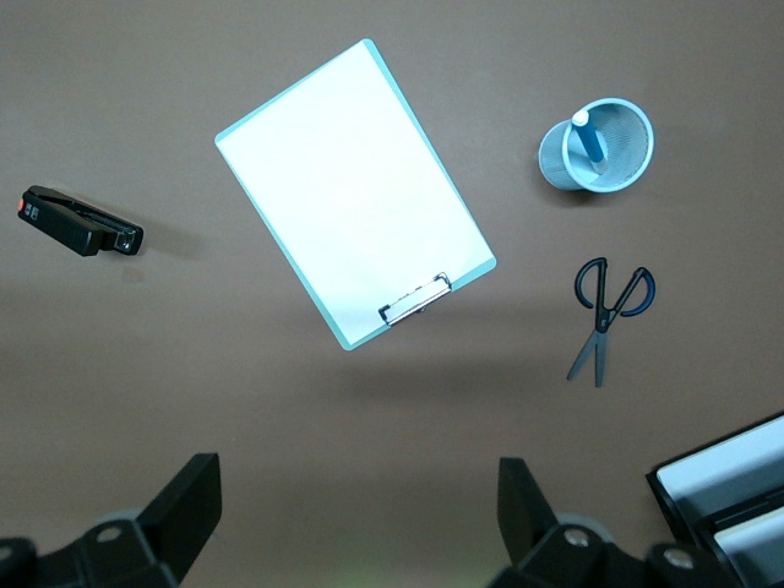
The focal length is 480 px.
* **lateral correction for the blue marker:** right
* **the blue marker z distance from camera (meters):** 0.445
